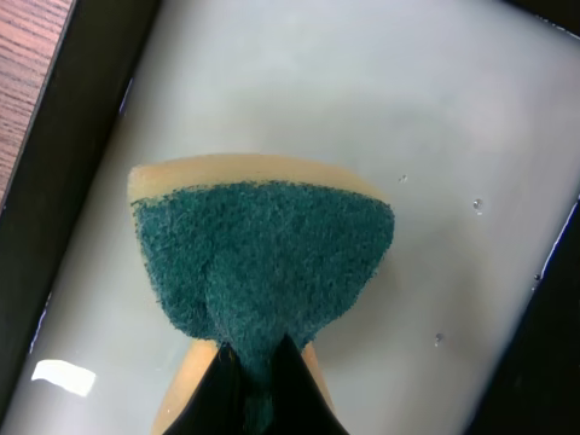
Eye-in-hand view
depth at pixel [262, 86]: 0.139 m.
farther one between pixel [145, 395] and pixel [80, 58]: Pixel [145, 395].
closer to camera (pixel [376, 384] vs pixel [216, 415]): Pixel [216, 415].
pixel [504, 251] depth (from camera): 0.159 m.
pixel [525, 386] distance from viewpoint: 0.151 m.
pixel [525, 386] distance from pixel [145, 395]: 0.143 m.
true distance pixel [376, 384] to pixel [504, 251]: 0.073 m.
